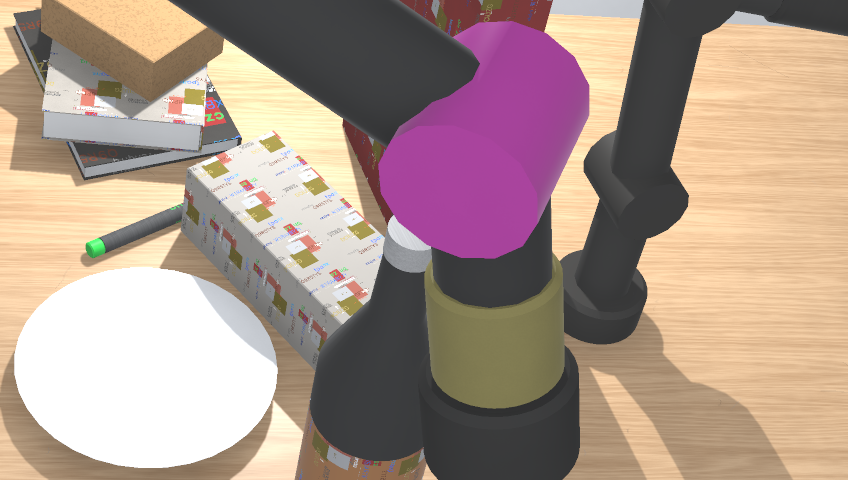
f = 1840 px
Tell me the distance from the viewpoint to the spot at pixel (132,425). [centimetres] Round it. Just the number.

122

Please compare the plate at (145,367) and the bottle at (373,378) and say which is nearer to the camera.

bottle

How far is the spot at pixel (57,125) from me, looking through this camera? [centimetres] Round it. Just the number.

137

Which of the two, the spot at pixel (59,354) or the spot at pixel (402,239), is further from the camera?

spot at pixel (59,354)

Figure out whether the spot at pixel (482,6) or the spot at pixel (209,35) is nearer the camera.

spot at pixel (482,6)

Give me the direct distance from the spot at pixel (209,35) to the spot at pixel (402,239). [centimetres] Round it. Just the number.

49

